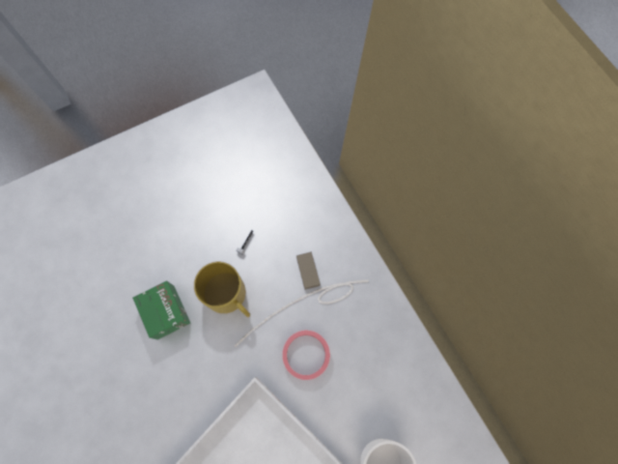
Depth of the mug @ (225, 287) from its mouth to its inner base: 9.0 cm
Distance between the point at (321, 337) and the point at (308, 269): 14.0 cm
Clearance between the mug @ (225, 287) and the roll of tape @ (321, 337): 8.6 cm
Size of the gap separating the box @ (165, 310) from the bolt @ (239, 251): 14.3 cm
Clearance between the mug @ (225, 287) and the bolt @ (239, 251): 4.2 cm
